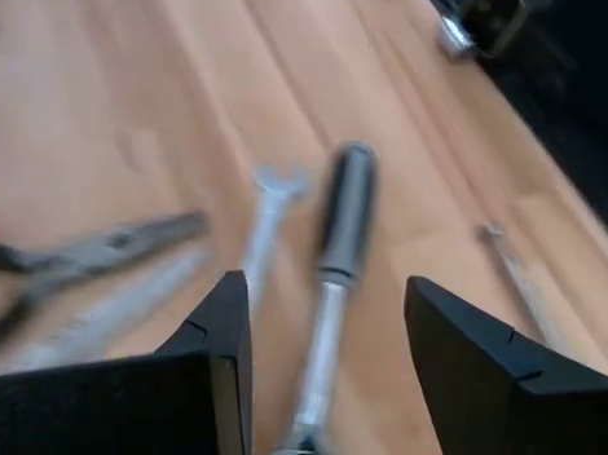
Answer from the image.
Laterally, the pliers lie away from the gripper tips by 0.129 m left.
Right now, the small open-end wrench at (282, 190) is 0.125 m from the gripper tips.
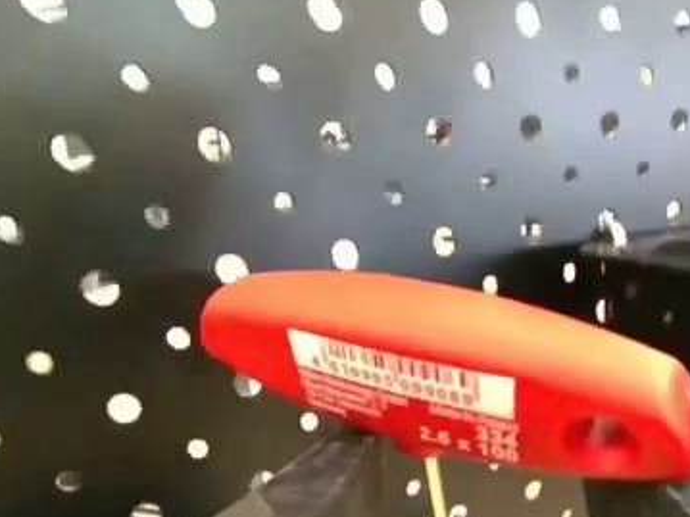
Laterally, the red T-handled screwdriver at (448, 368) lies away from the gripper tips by 0.007 m left.
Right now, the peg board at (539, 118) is 0.113 m from the gripper tips.
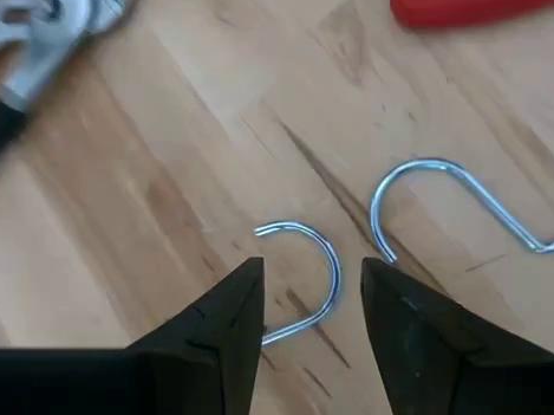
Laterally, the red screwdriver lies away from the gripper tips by 0.041 m right.
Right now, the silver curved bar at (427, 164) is 0.063 m from the gripper tips.
